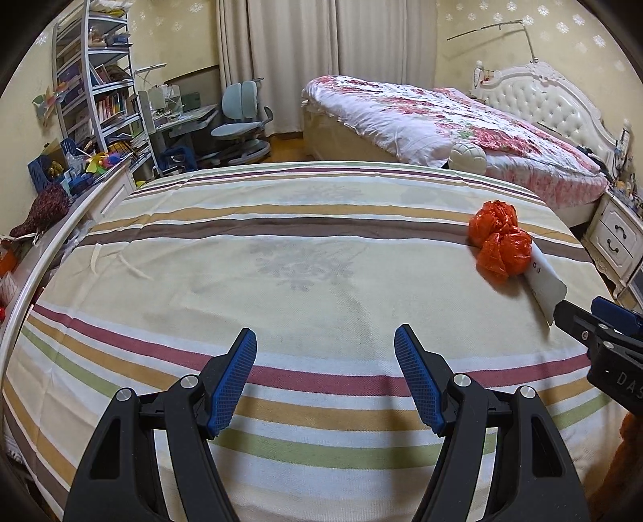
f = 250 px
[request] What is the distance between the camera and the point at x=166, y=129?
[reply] around 131.3 cm
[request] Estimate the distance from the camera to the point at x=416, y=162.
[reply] around 50.4 cm
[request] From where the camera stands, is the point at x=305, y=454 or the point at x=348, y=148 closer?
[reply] the point at x=305, y=454
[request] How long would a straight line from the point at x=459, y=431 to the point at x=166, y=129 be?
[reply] around 204.5 cm
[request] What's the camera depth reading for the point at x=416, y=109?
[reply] around 68.5 cm
